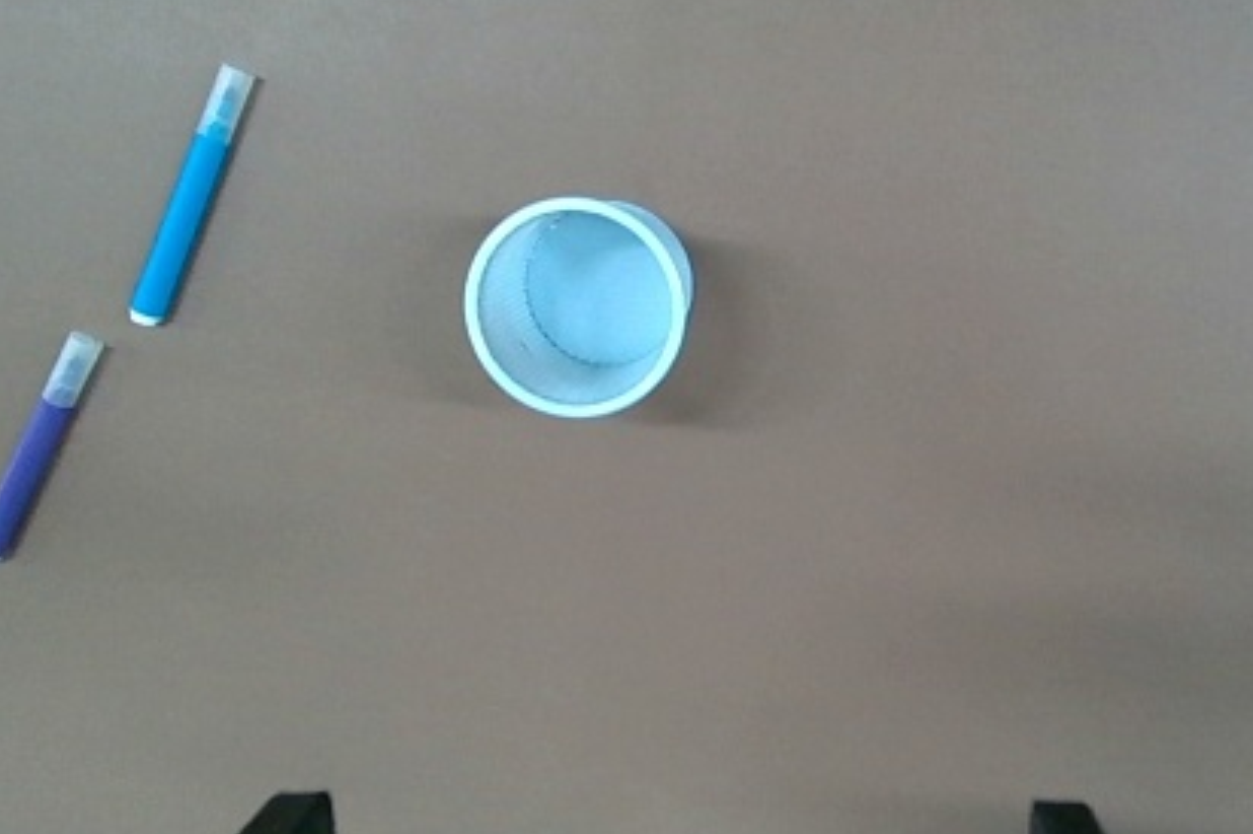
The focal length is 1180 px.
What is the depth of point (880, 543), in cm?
60.4
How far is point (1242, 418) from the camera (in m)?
0.592
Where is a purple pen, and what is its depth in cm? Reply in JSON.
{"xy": [41, 442], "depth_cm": 58.0}
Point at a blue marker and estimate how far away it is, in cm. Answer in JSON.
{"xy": [208, 150], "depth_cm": 55.5}
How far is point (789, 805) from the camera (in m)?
0.634
